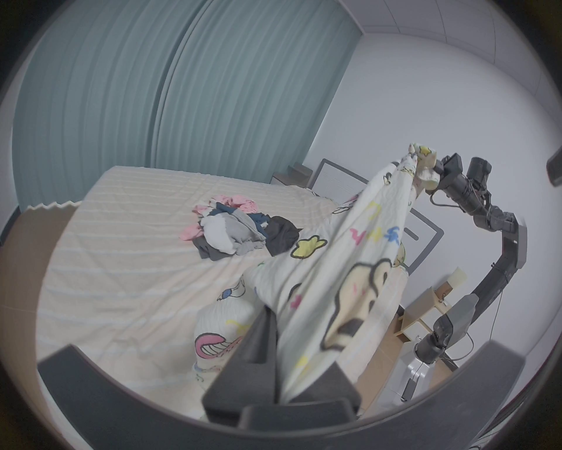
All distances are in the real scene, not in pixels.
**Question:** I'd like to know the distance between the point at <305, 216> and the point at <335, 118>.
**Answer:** 4.5 ft.

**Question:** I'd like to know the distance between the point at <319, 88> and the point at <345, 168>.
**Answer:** 3.4 ft.

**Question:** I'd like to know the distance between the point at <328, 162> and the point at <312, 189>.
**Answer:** 1.3 ft.

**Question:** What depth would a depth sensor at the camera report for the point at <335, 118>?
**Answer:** 5.1 ft.

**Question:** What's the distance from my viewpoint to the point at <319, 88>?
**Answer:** 4.5 ft.

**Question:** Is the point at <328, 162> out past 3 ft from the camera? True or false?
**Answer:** True.

